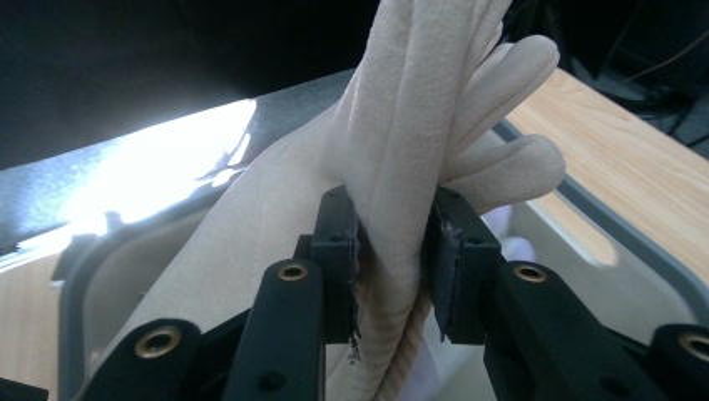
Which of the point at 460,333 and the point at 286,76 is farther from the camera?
the point at 286,76

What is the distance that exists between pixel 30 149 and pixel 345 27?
0.971 m

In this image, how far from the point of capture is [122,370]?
0.050 metres

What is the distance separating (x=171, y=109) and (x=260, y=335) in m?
1.199

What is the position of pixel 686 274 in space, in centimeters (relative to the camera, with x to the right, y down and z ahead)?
(15.0, 3.4, 16.3)

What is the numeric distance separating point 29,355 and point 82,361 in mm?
125

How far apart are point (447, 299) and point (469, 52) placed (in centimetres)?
5.4

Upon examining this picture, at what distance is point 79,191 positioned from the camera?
101.5 centimetres

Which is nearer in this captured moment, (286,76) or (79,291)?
(79,291)

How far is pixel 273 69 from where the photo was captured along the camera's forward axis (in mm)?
1144

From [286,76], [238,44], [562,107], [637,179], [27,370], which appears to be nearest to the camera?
[27,370]

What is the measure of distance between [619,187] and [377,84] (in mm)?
314

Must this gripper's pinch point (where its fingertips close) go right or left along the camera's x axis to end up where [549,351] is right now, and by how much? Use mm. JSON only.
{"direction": "right", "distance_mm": 18}

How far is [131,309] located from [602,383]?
23.7 centimetres

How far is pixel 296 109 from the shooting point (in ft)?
3.860

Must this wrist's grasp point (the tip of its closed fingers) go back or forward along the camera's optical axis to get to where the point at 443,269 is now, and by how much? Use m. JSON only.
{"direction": "back", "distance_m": 0.033}

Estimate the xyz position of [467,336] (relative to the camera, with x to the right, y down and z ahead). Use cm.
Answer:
(2.4, 2.9, 7.7)

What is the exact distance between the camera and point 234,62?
1072 mm

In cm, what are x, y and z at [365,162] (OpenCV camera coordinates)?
(0.3, -0.9, 8.8)

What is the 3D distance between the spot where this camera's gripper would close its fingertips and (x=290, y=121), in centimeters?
108.4

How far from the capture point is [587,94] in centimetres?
38.1

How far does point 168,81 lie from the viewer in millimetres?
1019

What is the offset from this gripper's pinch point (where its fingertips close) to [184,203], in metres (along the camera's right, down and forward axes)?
(-0.107, -0.005, 0.098)

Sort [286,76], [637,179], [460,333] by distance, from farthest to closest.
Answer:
[286,76], [637,179], [460,333]

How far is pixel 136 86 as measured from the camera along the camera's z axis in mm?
989

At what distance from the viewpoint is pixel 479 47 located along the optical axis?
0.080 meters
